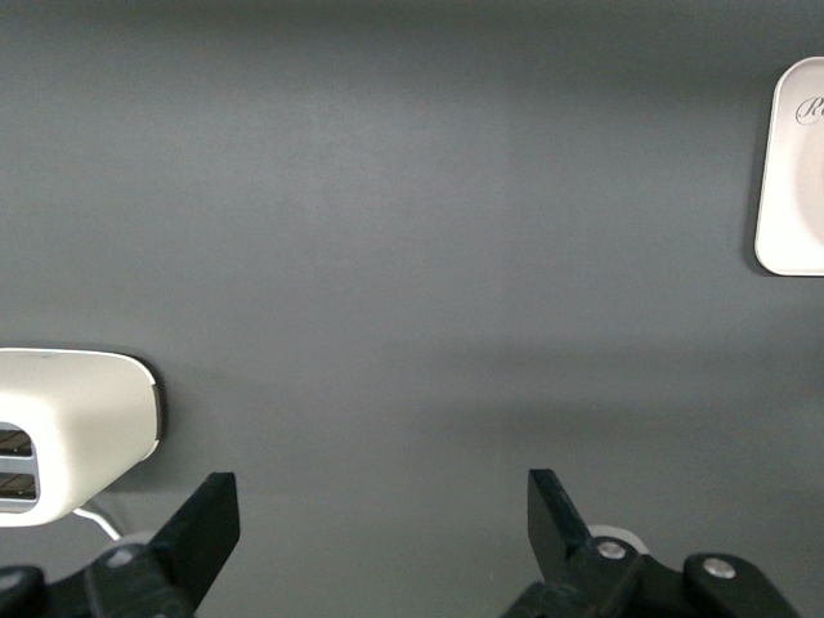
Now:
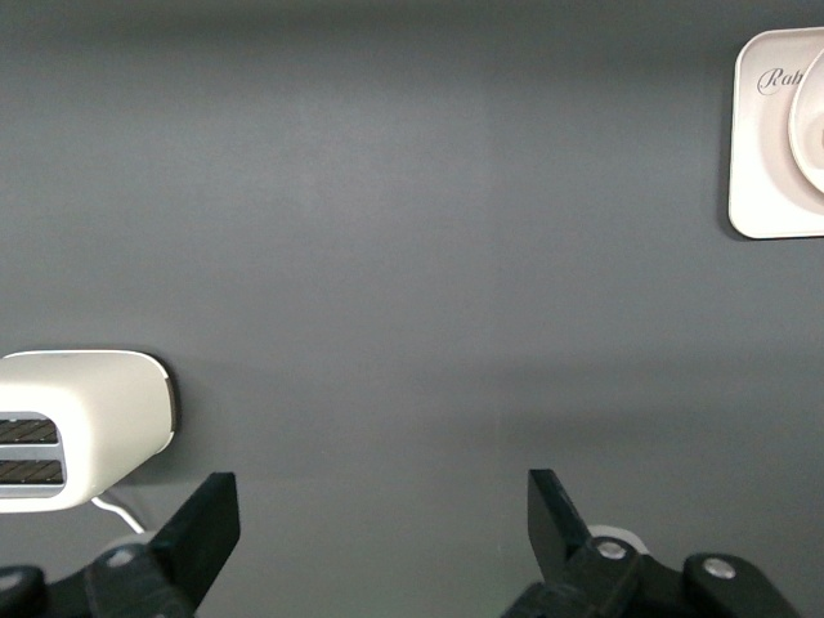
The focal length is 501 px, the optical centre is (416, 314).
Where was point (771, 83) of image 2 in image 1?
[811, 112]
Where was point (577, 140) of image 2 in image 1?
[601, 160]
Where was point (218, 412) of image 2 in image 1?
[206, 421]
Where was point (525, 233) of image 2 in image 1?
[541, 254]
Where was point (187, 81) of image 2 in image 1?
[190, 71]
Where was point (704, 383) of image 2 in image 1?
[715, 420]
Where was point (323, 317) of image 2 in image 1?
[322, 329]
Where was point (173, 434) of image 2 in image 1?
[157, 442]
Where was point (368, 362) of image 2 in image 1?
[367, 379]
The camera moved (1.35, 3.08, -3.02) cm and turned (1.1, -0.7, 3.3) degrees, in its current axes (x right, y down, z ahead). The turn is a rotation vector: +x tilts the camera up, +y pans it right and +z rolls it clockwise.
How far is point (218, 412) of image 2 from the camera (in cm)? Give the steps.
Same point in image 1: (206, 421)
Lens distortion: small
Corrected for the turn = (206, 421) rotated by (-1.1, 0.7, -3.3) degrees = (219, 442)
Parallax in y = 442 − 412 = 30 px
Pixels from centre = 442 − 314 = 128 px
Depth = (focal length × move down − pixels from centre × move ahead) / parallax = (501 × 3.08 − 128 × (-3.02)) / 30 = (1543.08 − (-386.56)) / 30 = 1929.64 / 30 = 64.3 cm
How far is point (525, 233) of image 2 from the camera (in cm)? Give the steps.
Same point in image 1: (541, 254)
Lens distortion: small
Corrected for the turn = (541, 254) rotated by (-1.1, 0.7, -3.3) degrees = (544, 256)
Parallax in y = 256 − 233 = 23 px
Pixels from centre = 256 − 314 = -58 px
Depth = (focal length × move down − pixels from centre × move ahead) / parallax = (501 × 3.08 − (-58) × (-3.02)) / 23 = (1543.08 − 175.16) / 23 = 1367.92 / 23 = 59.5 cm
